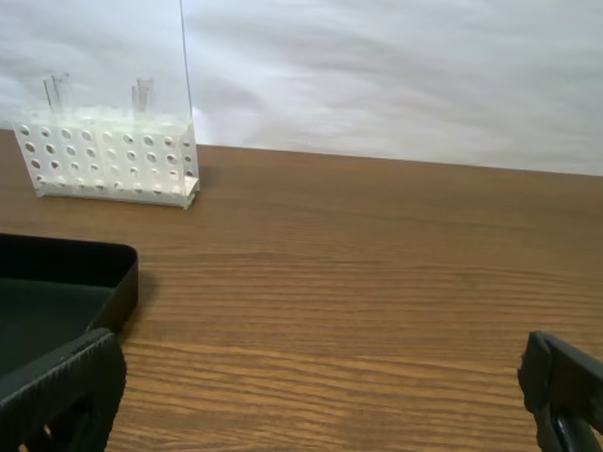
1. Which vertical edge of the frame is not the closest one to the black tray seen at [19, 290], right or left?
Right.
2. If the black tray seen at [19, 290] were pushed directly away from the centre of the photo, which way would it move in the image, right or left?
Left.
